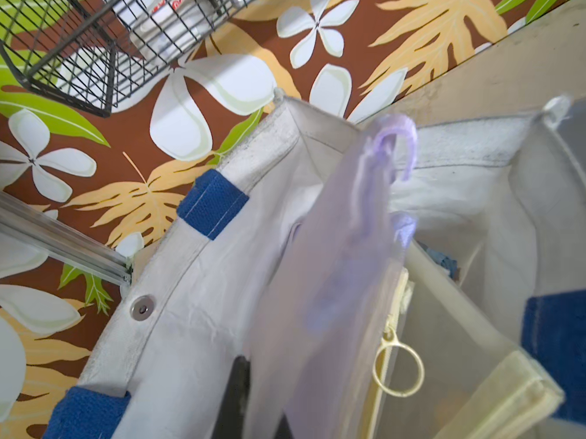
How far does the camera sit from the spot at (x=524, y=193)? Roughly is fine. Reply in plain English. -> 0.14 m, roughly.
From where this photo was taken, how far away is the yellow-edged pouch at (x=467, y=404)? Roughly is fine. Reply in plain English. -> Estimated at 0.13 m.
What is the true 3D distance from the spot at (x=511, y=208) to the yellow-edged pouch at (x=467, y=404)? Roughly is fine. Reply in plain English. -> They're about 0.08 m apart.
